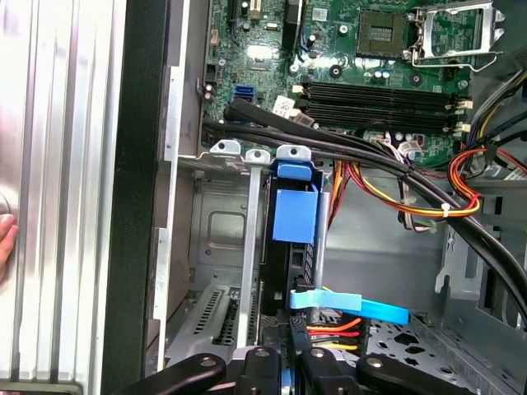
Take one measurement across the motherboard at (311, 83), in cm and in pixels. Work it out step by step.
Real span ≈ 24.2 cm
Edge pixels: (204, 83), (468, 83)
Span in the image = 468 - 204 = 264 px
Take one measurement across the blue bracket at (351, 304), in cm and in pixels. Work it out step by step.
Real span ≈ 6.0 cm
Edge pixels: (291, 296), (408, 313)
Span in the image = sqrt((408 - 291)^2 + (313 - 296)^2) = 118 px
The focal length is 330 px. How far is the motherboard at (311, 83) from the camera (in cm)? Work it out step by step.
Depth = focal length * real span / span in the image = 330 * 24.2 / 264 = 30.2 cm
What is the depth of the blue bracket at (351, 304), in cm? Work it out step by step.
Depth = focal length * real span / span in the image = 330 * 6.0 / 118 = 16.8 cm
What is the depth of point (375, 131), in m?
0.295
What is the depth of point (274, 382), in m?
0.095
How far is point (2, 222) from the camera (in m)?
0.308
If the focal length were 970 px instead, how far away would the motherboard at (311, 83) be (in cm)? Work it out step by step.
Depth = focal length * real span / span in the image = 970 * 24.2 / 264 = 88.9 cm
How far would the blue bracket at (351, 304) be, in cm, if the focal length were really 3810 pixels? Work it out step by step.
Depth = focal length * real span / span in the image = 3810 * 6.0 / 118 = 193.7 cm
